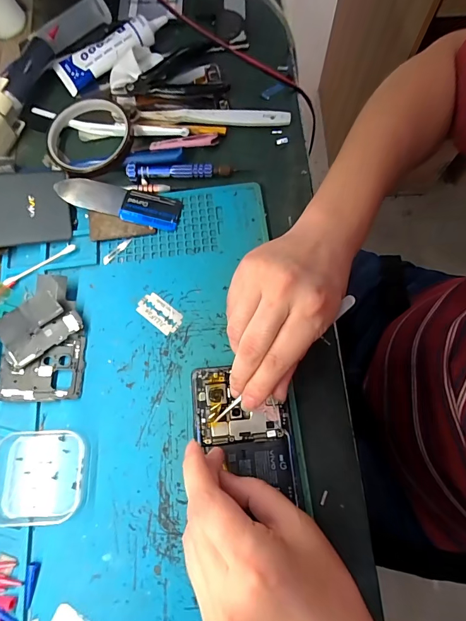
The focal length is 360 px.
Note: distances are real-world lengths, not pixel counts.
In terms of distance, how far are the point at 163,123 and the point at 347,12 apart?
2.661ft

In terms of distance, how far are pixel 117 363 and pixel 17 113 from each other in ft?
0.949

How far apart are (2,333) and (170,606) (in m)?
0.240

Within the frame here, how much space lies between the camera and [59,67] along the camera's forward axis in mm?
398

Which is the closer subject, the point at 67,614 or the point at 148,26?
the point at 67,614

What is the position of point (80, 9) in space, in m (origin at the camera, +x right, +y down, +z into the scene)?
(-0.175, -0.346, 0.409)

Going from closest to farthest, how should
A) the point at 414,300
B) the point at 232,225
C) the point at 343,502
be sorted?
the point at 343,502
the point at 232,225
the point at 414,300

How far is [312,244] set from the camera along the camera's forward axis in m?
0.257

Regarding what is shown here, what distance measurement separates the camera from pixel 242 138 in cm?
37.2

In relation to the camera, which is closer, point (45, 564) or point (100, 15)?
point (45, 564)

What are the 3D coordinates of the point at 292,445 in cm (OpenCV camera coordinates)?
(4.5, 10.4, 27.2)

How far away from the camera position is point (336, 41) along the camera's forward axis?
96.5 centimetres

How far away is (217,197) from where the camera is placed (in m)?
0.348

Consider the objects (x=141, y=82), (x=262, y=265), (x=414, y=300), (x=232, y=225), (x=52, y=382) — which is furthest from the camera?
(x=414, y=300)

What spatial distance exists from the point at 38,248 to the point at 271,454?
0.277 metres

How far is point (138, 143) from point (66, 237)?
129 mm

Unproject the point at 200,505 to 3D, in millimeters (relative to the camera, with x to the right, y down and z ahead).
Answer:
(-18, 109, 198)

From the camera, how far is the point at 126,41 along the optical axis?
0.390 metres

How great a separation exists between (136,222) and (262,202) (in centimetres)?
12.3

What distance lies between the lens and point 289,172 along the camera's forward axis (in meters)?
0.358

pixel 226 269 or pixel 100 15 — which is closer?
pixel 226 269

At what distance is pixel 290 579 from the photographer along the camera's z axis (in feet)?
0.581

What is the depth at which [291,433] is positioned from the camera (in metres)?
0.275
